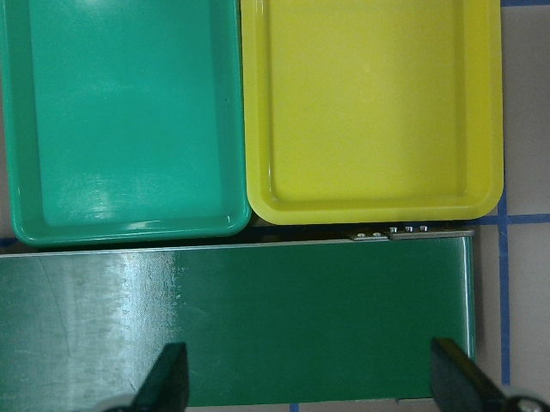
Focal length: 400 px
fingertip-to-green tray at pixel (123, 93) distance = 14.8 in
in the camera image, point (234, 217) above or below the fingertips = Above
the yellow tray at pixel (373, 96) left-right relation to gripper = Right
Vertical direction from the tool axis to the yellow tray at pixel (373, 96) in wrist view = Up
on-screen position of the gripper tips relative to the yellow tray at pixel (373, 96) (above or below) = Below
